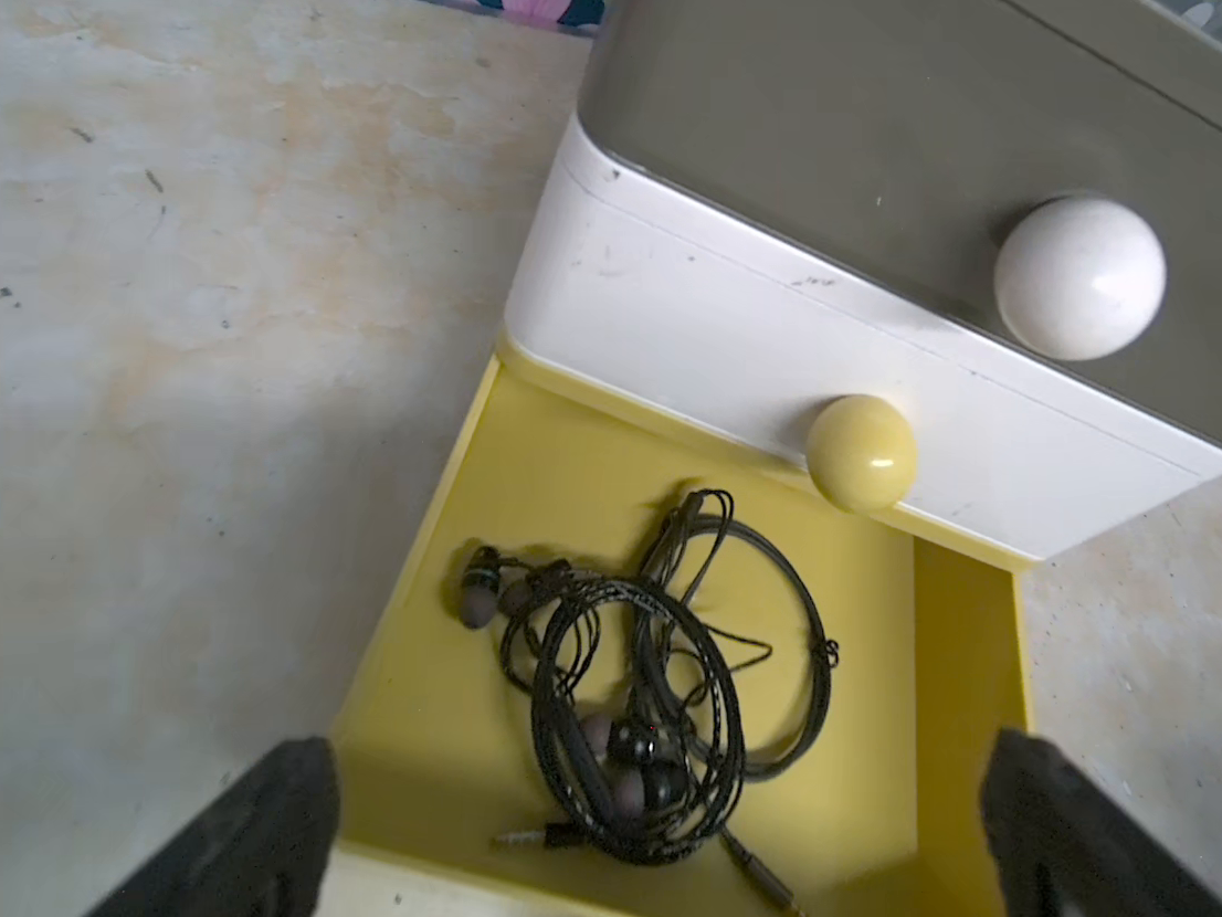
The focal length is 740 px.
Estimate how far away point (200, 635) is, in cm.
21.0
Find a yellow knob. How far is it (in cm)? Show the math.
Position in the image: (861, 441)
Opposite edges: (807, 454), (916, 454)
Size in the image = 916 - 807 = 109 px
True size ~ 2.7 cm
Depth = focal length * true size / size in the image = 740 * 2.7 / 109 = 18.3 cm
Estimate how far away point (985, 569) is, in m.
0.27
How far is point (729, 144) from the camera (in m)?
0.14
